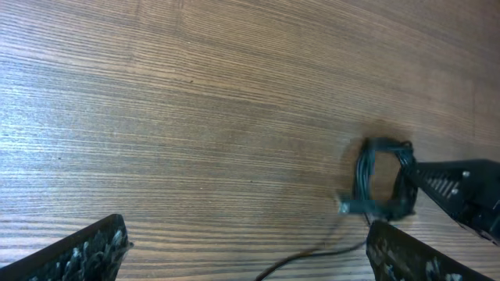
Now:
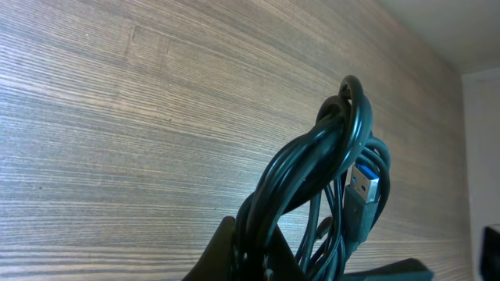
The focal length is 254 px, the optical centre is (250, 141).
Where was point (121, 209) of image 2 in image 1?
[144, 181]
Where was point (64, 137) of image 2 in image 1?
[79, 105]
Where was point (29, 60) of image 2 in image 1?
[39, 28]
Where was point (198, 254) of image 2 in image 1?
[235, 233]
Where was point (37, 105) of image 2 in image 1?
[51, 74]
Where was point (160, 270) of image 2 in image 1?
[192, 249]
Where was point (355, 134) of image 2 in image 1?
moved
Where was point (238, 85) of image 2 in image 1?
[270, 37]
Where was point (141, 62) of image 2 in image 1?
[154, 21]
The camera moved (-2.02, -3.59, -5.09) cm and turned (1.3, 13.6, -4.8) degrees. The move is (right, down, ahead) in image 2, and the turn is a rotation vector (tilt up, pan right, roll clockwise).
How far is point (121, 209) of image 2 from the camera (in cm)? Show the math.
Match in image 1: (144, 181)
Lens distortion: small
Corrected for the turn = (144, 181) rotated by (-1.3, -13.6, 4.8) degrees = (59, 180)
Shift in x = 59 - 121 = -62 px
Pixels from centre = 59 - 250 = -191 px
Depth = (focal length * move right - pixels from centre * move ahead) / shift = (254 * (-2.02) - (-191) * (-5.09)) / (-62) = (-513.08 - 972.19) / (-62) = -1485.27 / (-62) = 24.0 cm
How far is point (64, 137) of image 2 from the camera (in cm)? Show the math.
Match in image 1: (79, 105)
Lens distortion: small
Corrected for the turn = (79, 105) rotated by (-1.3, -13.6, 4.8) degrees = (-22, 83)
Shift in x = -22 - 64 = -86 px
Pixels from centre = -22 - 250 = -272 px
Depth = (focal length * move right - pixels from centre * move ahead) / shift = (254 * (-2.02) - (-272) * (-5.09)) / (-86) = (-513.08 - 1384.48) / (-86) = -1897.56 / (-86) = 22.1 cm
